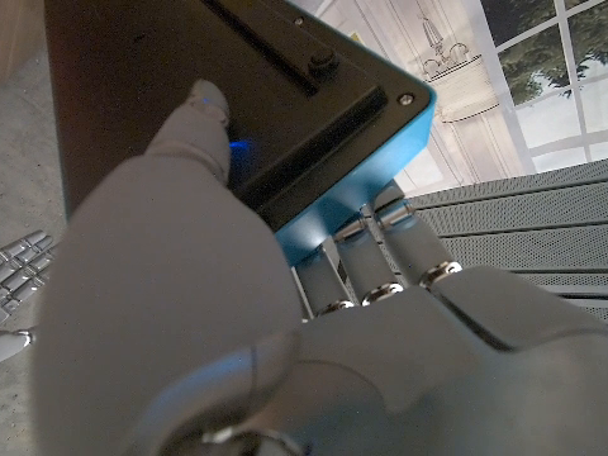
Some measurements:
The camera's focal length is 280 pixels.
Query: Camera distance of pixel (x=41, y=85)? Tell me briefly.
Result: Estimated at 77.3 cm.
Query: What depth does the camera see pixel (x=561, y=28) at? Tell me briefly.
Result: About 46.0 cm.
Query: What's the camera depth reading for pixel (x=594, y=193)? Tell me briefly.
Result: 115.6 cm or so.
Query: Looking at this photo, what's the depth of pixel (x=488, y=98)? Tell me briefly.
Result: The camera is 58.0 cm from pixel (x=488, y=98).
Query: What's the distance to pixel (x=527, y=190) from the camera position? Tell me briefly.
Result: About 131.2 cm from the camera.
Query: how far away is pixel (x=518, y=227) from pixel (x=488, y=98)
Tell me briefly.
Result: About 93.5 cm apart.
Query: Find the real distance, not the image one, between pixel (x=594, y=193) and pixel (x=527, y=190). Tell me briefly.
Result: 21.4 cm or so.
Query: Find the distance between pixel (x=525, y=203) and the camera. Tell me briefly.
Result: The camera is 129.4 cm from pixel (x=525, y=203).
